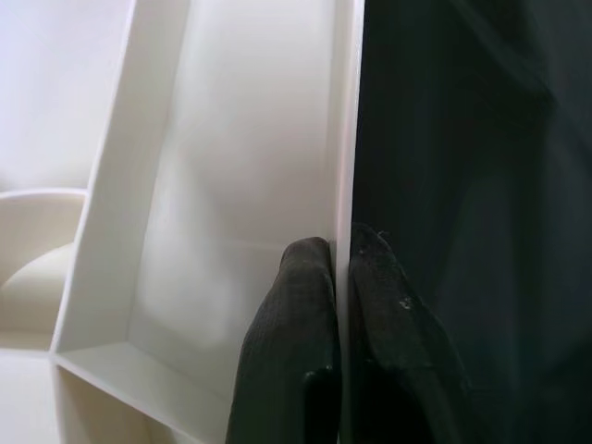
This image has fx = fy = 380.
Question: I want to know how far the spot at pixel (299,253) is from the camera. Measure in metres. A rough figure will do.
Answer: It's roughly 0.08 m from the lens.

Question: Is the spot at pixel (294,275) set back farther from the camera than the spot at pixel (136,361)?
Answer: no

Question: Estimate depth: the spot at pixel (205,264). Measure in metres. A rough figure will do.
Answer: About 0.13 m.

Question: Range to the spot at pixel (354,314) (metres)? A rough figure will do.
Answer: Roughly 0.07 m.

